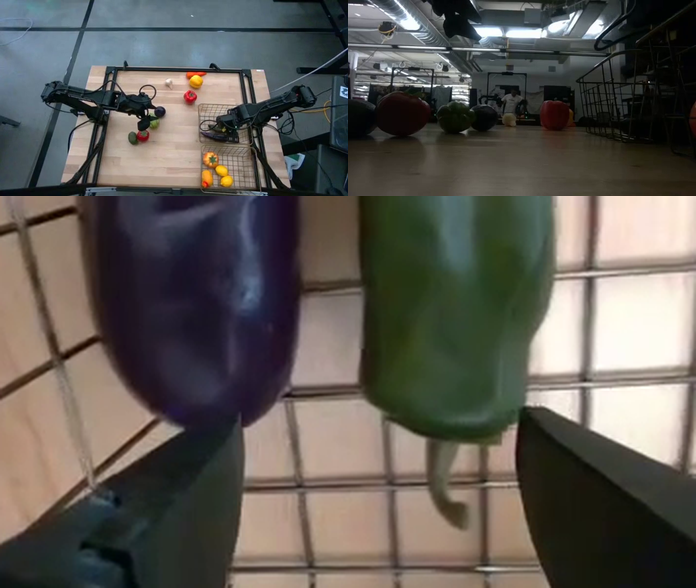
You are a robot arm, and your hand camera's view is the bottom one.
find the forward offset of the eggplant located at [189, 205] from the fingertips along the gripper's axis 19 millimetres
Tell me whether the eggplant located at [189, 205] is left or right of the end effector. left
